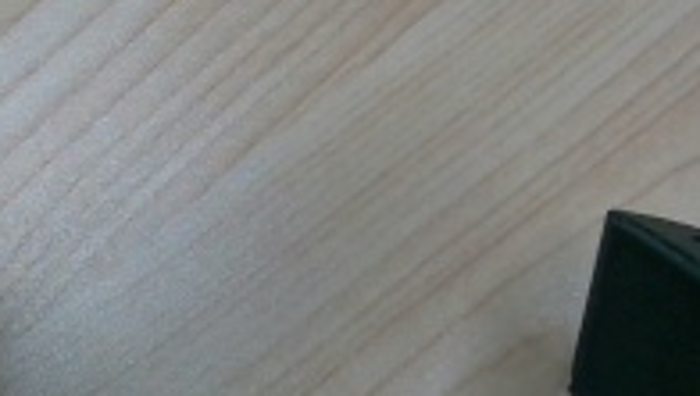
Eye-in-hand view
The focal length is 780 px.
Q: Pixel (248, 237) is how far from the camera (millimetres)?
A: ~109 millimeters
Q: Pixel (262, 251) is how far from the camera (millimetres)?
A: ~108 millimeters
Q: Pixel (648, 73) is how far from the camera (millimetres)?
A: ~135 millimeters
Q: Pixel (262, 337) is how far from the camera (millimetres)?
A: ~102 millimeters
